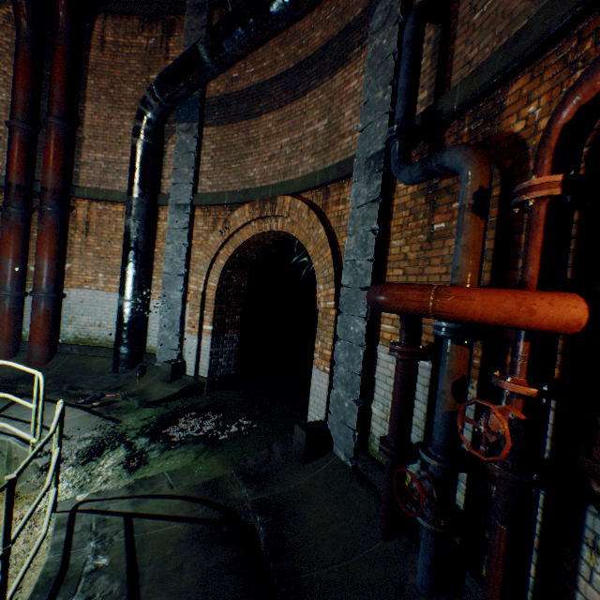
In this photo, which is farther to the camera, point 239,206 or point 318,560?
point 239,206

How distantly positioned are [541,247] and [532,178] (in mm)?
404

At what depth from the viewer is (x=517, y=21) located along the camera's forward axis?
2.49 metres

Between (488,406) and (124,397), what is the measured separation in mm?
7034

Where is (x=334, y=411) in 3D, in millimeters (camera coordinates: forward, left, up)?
(4453, -508, -1649)

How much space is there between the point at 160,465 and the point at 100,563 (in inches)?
77.1

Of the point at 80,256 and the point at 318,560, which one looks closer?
the point at 318,560

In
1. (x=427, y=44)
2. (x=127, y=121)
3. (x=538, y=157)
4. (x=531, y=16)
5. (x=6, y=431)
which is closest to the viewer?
(x=538, y=157)

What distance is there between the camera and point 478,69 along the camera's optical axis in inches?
107

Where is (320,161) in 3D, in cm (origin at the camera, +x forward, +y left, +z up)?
(554, -37, 255)

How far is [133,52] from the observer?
807 cm

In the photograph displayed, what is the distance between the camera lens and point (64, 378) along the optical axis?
23.5 feet

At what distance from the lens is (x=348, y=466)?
404cm

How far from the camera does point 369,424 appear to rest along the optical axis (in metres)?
4.02

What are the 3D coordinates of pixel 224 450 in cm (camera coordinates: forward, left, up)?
(534, 134, -268)

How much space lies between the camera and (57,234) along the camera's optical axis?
7.59 m

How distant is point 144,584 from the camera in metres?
2.67

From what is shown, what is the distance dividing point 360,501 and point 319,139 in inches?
226

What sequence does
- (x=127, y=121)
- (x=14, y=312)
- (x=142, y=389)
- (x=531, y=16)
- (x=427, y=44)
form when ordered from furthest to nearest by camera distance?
(x=127, y=121), (x=14, y=312), (x=142, y=389), (x=427, y=44), (x=531, y=16)

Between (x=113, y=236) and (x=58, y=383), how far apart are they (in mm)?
3908

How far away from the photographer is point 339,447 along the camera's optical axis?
426 cm

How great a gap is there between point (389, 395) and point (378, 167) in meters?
2.96

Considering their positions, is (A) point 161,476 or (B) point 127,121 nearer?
(A) point 161,476
